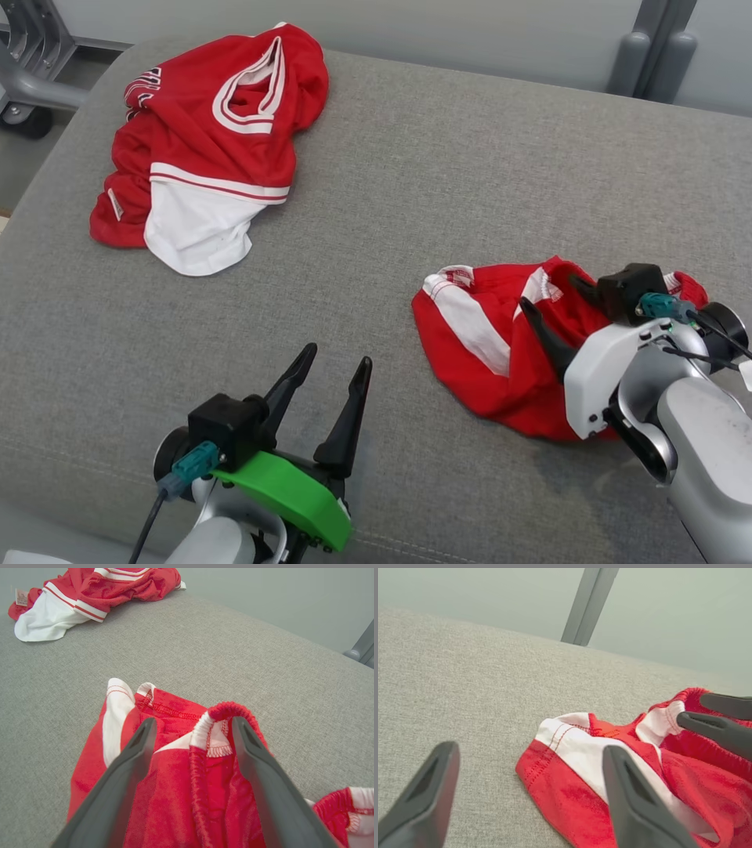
[INFO] the garment seen at (747, 838) distance from lens: 214 mm
[INFO] deeper of point (667, 784) and point (647, 617): point (647, 617)
[INFO] depth reading for point (626, 642): 839 mm
[INFO] point (523, 719) or point (539, 818) farther away: point (523, 719)
[INFO] distance from the garment seen at (747, 838) to point (437, 660): 274 mm
[INFO] real distance point (516, 682) to point (647, 617): 555 mm
